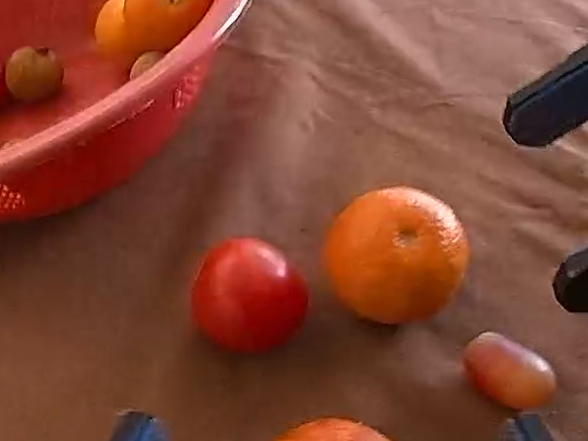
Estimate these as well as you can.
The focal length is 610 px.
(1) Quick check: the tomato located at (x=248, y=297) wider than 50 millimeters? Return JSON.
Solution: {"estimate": false}
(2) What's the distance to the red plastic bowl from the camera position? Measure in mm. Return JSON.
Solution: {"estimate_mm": 159}
